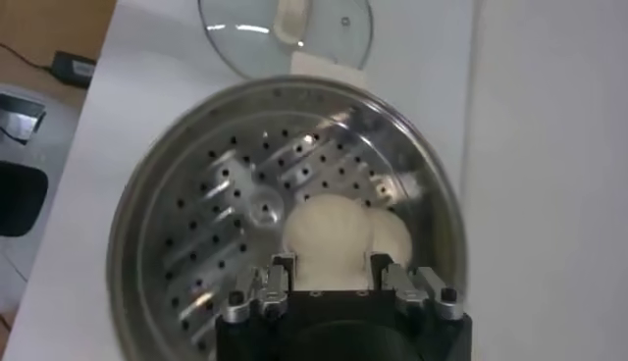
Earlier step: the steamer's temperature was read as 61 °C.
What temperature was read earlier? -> The temperature read earlier was 61 °C.
For the log: distance between the spot at pixel (226, 321) and the perforated tray near (211, 226)? -> 180mm or so.
i need the depth for the perforated tray near (211, 226) -> Somewhere near 312mm.
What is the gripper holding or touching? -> A pale, round bun-like object
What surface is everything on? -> A white tabletop
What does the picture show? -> A robot gripper reaches over a round metal steamer with holes, with pale bun-like objects inside and a glass lid nearby on a white table.
Find out if the spot at pixel (589, 123) is farther than 800mm from the camera -> No
